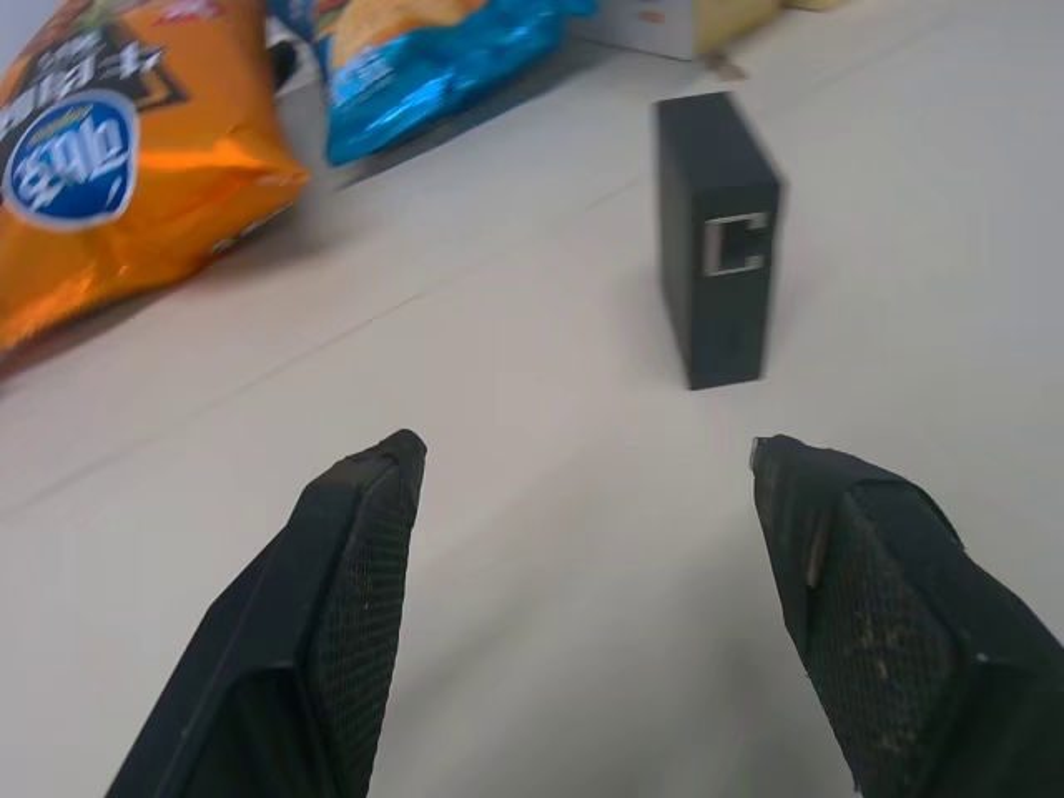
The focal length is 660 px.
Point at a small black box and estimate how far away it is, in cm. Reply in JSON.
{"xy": [719, 183], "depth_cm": 12.5}
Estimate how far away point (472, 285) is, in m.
0.211
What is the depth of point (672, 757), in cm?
8.9
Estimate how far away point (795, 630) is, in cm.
8.3
